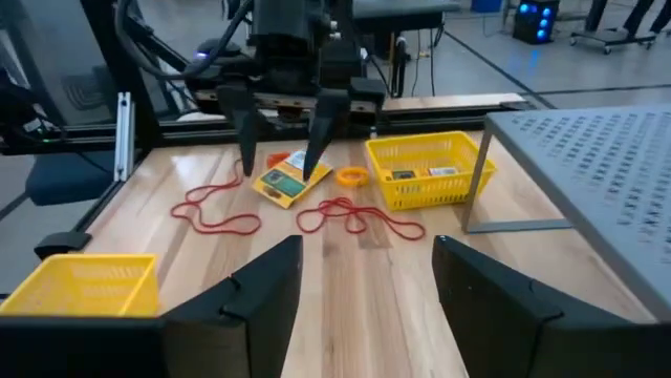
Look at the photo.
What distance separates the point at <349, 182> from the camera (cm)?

51.1cm

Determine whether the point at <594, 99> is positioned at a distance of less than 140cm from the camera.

no

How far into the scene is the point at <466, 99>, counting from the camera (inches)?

29.5in

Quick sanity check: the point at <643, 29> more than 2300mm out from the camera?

yes

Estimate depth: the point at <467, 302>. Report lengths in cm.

8.3cm

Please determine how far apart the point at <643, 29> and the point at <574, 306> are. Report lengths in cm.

540.4cm

